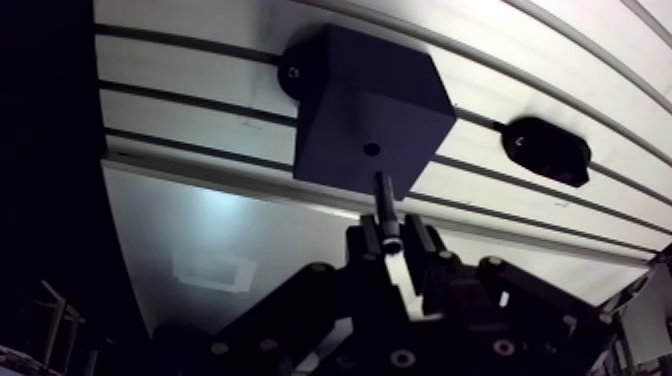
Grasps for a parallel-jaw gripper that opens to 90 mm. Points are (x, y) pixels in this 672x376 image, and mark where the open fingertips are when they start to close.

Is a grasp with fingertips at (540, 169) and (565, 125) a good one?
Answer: Yes

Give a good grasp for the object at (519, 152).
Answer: [[539, 177], [577, 119]]

